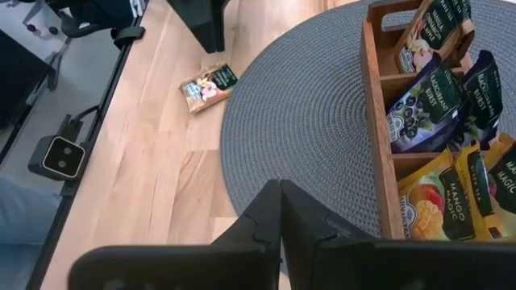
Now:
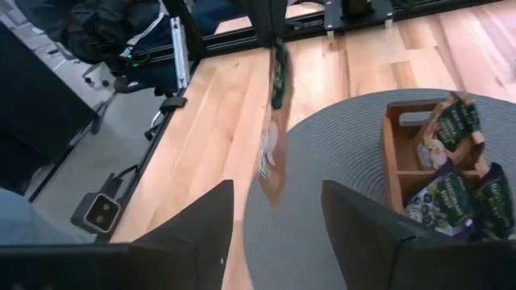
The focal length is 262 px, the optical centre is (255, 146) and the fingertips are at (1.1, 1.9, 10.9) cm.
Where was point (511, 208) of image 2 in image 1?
[499, 94]
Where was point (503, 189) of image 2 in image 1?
[491, 76]
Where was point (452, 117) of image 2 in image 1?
[440, 8]
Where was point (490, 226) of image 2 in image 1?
[473, 120]
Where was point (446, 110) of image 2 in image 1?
[433, 2]
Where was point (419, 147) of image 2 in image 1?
[402, 53]
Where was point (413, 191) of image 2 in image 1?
[395, 97]
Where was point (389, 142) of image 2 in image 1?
[371, 49]
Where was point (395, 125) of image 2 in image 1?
[377, 30]
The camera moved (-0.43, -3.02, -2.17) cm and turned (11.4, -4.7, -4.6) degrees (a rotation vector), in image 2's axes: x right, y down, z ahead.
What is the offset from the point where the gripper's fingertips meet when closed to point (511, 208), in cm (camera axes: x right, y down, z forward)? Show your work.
Same point in image 1: (499, 94)
Lens distortion: small
Corrected for the turn = (499, 94) rotated by (-11.4, 4.7, 4.6) degrees = (541, 167)
Parallax in y = 167 - 208 = -41 px
Pixels from centre = 167 - 146 = 21 px
Depth = (focal length * move down - pixels from centre * move ahead) / parallax = (262 * (-3.02) - 21 * (-2.17)) / (-41) = (-791.24 - (-45.57)) / (-41) = -745.67 / (-41) = 18.2 cm
Right of the camera: about 18.0 cm
Down from the camera: about 4.3 cm
Offset = (right, down, depth) - fingertips = (18.0, 4.3, 18.2) - (1.1, 1.9, 10.9) = (16.9, 2.4, 7.3) cm
Between the fingers? no
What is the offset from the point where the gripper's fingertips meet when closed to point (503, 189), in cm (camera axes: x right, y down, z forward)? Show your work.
Same point in image 1: (491, 76)
Lens distortion: small
Corrected for the turn = (491, 76) rotated by (-11.4, 4.7, 4.6) degrees = (529, 147)
Parallax in y = 147 - 189 = -42 px
Pixels from centre = 147 - 146 = 1 px
Depth = (focal length * move down - pixels from centre * move ahead) / parallax = (262 * (-3.02) - 1 * (-2.17)) / (-42) = (-791.24 - (-2.17)) / (-42) = -789.07 / (-42) = 18.8 cm
Right of the camera: about 18.0 cm
Down from the camera: about 3.1 cm
Offset = (right, down, depth) - fingertips = (18.0, 3.1, 18.8) - (1.1, 1.9, 10.9) = (16.9, 1.2, 7.9) cm
Between the fingers? no
